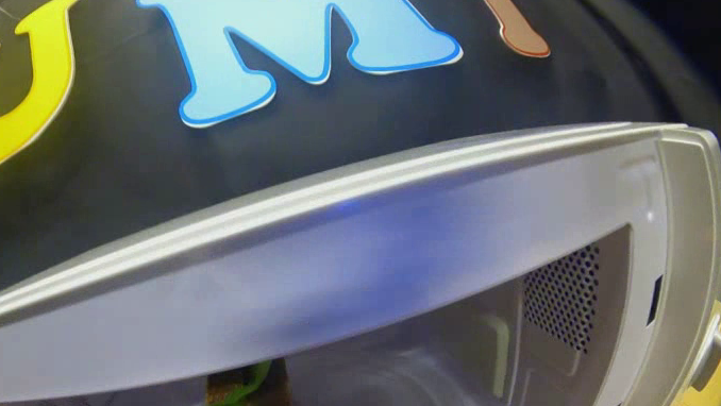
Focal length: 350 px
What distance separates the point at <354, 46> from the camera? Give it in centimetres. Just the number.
37.7
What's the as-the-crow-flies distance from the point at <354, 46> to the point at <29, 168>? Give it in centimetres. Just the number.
43.4
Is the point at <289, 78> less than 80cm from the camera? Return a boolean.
True
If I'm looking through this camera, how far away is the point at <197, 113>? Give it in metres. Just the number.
0.343
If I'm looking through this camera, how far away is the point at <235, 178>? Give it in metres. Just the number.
0.355
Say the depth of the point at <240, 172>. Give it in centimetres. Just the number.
35.6
